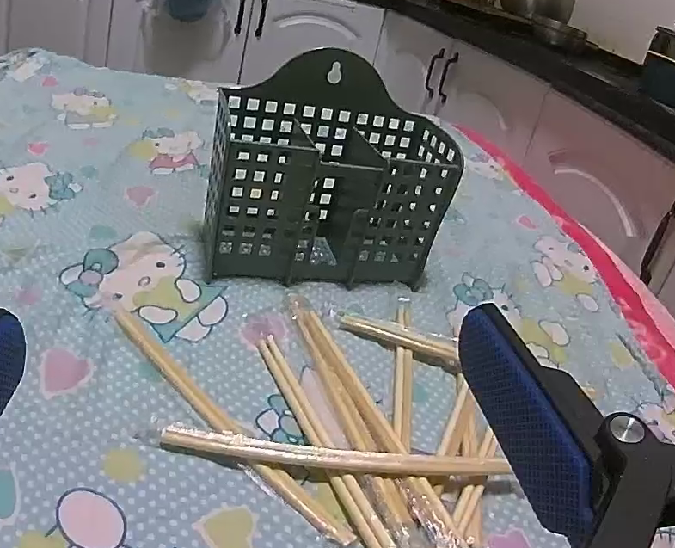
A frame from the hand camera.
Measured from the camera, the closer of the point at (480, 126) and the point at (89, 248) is the point at (89, 248).
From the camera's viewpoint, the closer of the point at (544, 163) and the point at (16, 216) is the point at (16, 216).
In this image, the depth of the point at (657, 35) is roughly 96.3cm.
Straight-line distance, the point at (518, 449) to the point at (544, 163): 86.8cm.
